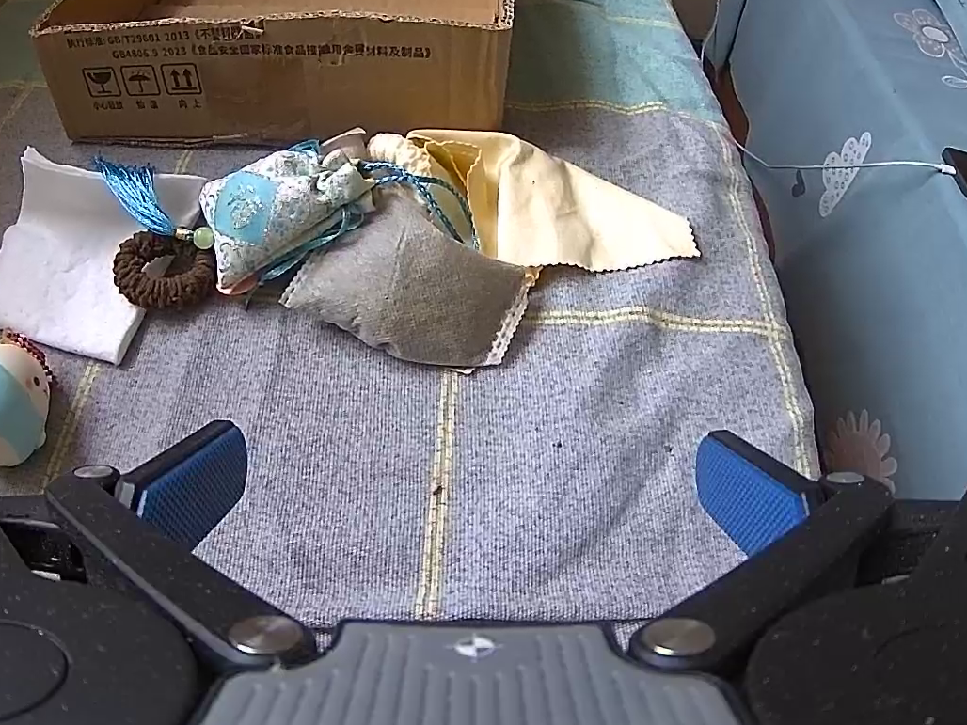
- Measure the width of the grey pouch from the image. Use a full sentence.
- Measured across, the grey pouch comes to 5.3 centimeters.
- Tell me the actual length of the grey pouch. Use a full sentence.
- The real-world length of the grey pouch comes to approximately 8.4 centimeters.
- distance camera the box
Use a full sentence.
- The box is at a depth of 30.5 centimeters.
